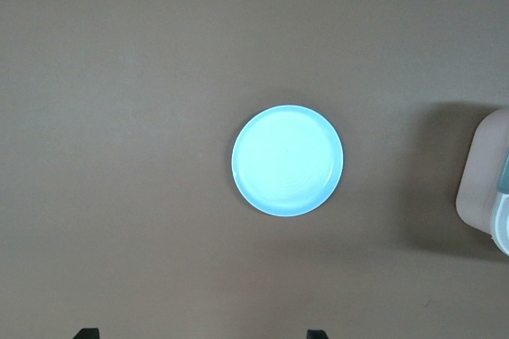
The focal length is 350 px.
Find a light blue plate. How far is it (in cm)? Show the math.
Location: (287, 154)
Opposite edges: (232, 160), (342, 160)
Size in the image = 342 - 232 = 110 px
True size ≈ 18.3 cm
Depth = focal length * true size / size in the image = 350 * 18.3 / 110 = 58.2 cm
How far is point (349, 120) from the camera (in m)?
0.581
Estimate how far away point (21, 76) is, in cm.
59.7
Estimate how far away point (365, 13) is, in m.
0.546
